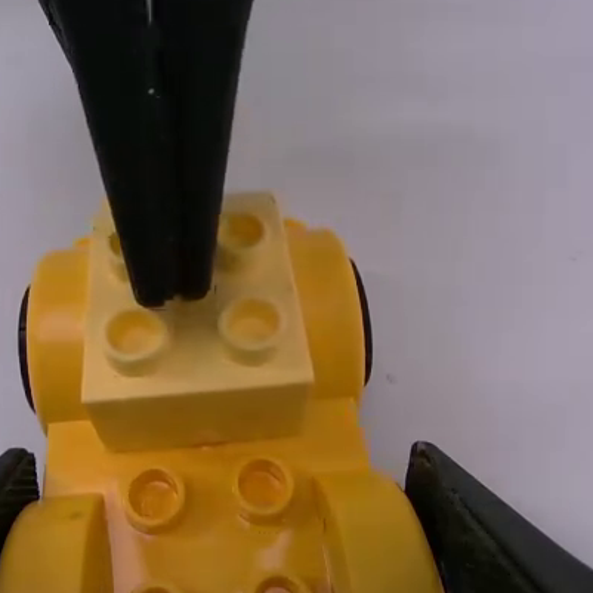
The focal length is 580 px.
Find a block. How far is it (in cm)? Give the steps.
Location: (216, 368)
Edges: (84, 335), (300, 310)
Span in the image = √((300 − 84)² + (335 − 310)²) = 217 px
Actual span ≈ 3.0 cm
Depth = focal length × actual span ÷ span in the image = 580 × 3.0 ÷ 217 = 8.0 cm
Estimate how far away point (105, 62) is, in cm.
6.1
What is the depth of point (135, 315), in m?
0.078
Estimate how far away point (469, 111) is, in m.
0.168
